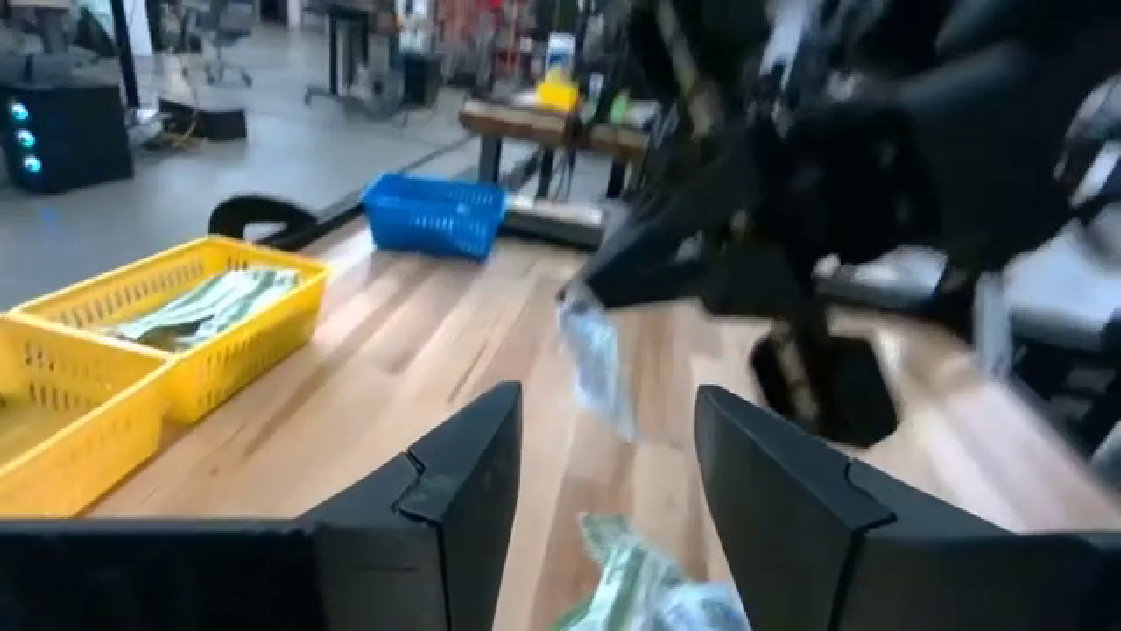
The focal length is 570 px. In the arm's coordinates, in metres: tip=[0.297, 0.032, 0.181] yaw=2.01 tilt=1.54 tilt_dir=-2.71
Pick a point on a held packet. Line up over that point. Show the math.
Held packet: at (596, 358)
Spot straight below the gripper: below the picture
Error right in the picture ≈ 0.004 m
Error up in the picture ≈ 0.077 m
Picture right, in the arm's axes = (cos(yaw), sin(yaw)) = (cos(2.01), sin(2.01)) = (-0.425, 0.905)
Picture up, in the arm's axes = (-sin(yaw), cos(yaw)) = (-0.905, -0.425)
Move = error right · picture right + error up · picture up = 0.004 · (-0.425, 0.905) + 0.077 · (-0.905, -0.425) = (-0.071, -0.029) m
New position = tip + move = (0.297, 0.032) + (-0.071, -0.029) = (0.226, 0.003) m
Distance to move = √((-0.071)² + (-0.029)²) = 0.077 m
Lined up to begin with (within 0.02 m)? 0.077 ≥ 0.02, so no
